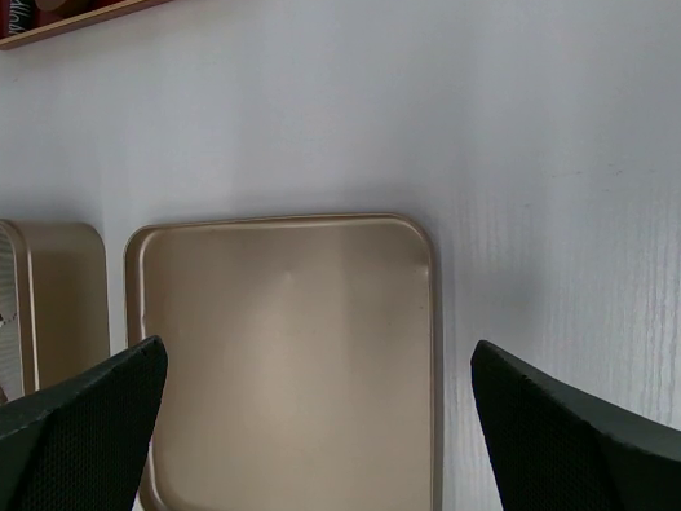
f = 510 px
Check the distance from my fingertips to the gold lid. Tell me briefly.
=> Roughly 13.1 cm.
